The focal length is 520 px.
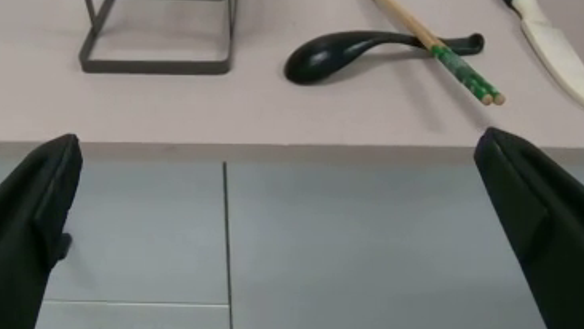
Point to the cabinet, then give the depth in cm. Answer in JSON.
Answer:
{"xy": [377, 270], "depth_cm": 47.1}

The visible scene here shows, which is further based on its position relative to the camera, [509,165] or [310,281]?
[310,281]

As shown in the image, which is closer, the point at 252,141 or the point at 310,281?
the point at 252,141

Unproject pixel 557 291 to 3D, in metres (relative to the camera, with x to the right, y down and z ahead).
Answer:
(0.049, 0.024, 0.102)

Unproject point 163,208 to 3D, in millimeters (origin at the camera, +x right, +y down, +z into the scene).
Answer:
(-102, 34, 402)

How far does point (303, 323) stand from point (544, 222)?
1.518 feet

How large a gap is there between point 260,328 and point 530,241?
0.468 m

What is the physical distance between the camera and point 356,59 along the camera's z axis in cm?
42.1

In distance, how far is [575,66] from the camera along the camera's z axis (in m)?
0.420

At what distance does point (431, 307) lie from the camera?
52.3cm

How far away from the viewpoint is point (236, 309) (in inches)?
20.21

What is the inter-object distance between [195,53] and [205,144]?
10.5cm

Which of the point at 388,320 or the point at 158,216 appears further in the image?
the point at 388,320

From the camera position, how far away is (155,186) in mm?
383

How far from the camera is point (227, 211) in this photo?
0.405m

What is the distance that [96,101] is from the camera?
368mm

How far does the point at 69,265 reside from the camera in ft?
1.498

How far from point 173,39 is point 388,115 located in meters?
0.187
